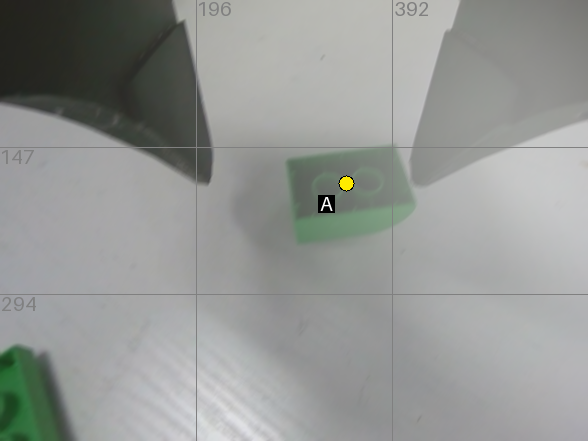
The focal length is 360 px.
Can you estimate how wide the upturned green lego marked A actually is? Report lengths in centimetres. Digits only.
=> 4.7
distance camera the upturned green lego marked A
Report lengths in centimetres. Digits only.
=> 15.5
